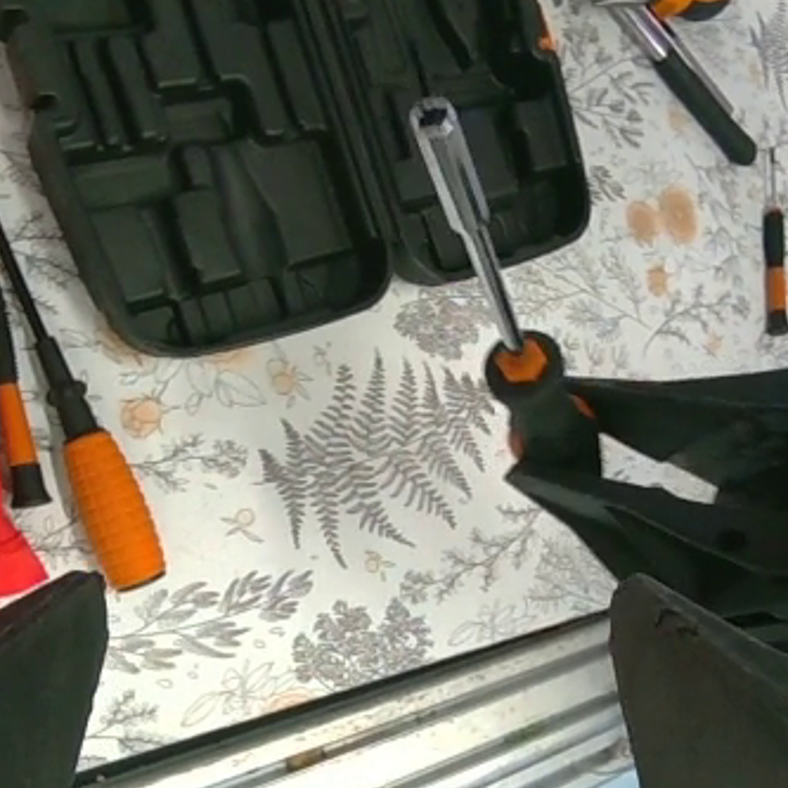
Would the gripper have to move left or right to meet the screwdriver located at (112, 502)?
left

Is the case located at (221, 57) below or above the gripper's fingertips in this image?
above

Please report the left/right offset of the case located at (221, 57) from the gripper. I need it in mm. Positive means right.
-64

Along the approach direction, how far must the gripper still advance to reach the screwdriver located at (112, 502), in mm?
143

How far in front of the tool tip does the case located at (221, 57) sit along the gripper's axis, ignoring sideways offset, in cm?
31.8

